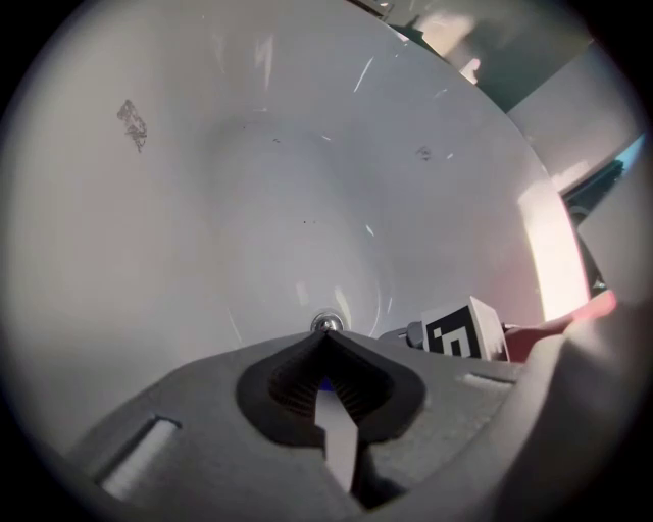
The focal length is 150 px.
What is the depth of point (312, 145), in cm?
42.7
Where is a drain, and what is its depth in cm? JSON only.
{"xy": [328, 321], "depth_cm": 29.9}
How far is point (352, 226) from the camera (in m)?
0.376
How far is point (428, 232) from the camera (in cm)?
29.4
